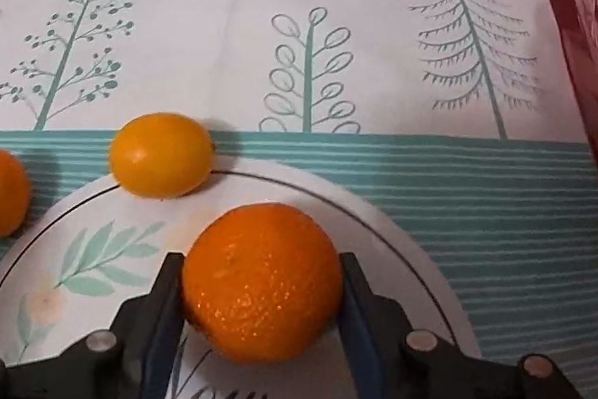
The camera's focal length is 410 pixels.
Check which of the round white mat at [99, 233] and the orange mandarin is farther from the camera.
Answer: round white mat
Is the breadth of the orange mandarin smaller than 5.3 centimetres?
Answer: Yes
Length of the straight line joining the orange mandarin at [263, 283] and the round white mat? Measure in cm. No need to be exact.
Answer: 8
